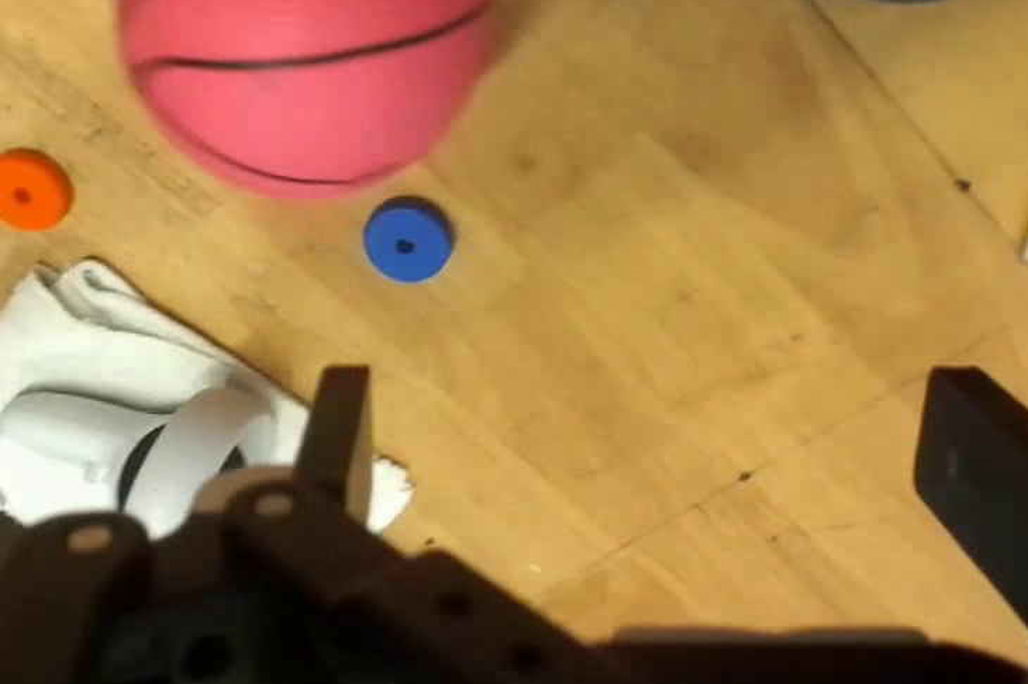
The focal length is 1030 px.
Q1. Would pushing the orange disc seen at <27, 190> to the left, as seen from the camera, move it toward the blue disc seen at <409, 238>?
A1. no

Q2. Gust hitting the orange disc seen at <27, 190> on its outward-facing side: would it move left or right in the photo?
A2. right

